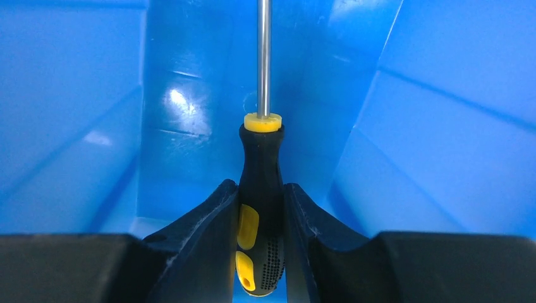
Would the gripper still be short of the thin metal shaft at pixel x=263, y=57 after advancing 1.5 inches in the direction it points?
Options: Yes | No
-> No
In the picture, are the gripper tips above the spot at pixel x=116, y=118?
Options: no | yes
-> no
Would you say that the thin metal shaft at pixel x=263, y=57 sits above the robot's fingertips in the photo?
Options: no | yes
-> yes
